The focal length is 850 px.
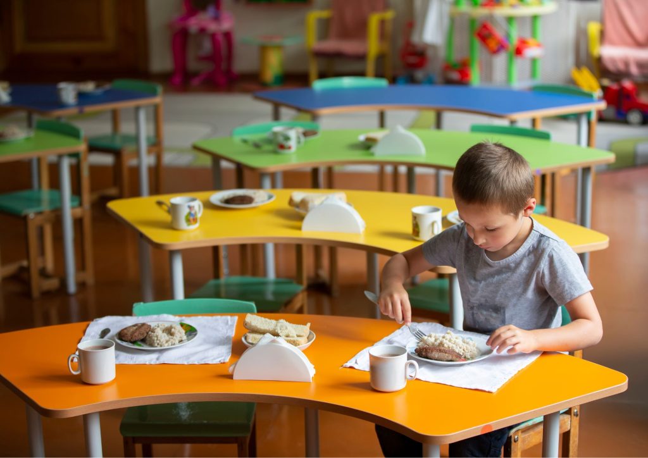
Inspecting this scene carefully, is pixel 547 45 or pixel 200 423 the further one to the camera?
pixel 547 45

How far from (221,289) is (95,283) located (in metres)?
1.36

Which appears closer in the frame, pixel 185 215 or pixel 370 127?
pixel 185 215

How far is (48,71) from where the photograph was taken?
33.5 ft

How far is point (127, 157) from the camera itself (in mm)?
5020

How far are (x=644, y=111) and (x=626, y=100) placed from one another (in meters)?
0.17

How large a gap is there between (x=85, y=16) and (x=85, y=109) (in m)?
6.31

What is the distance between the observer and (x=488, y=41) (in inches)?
310

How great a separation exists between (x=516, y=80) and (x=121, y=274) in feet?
17.2

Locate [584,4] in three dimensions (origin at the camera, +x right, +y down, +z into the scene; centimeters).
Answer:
(262, -226, 858)

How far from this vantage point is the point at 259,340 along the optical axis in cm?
170

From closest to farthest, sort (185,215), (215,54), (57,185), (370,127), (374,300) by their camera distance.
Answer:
(374,300) < (185,215) < (57,185) < (370,127) < (215,54)

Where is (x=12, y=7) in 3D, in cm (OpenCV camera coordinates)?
(-370, -263, 1013)

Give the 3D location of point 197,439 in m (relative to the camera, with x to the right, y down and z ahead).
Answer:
(-0.29, 0.48, 1.93)

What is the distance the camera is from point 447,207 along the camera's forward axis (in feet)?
8.77

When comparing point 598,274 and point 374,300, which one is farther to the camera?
point 598,274

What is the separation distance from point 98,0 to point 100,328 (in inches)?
355

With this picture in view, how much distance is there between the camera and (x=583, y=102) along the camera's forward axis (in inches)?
161

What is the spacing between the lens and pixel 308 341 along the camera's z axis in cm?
174

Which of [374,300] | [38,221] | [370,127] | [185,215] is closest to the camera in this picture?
[374,300]

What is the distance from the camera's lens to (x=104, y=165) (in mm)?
6391

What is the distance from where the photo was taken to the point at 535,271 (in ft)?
5.76

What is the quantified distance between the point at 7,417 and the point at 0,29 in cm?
849
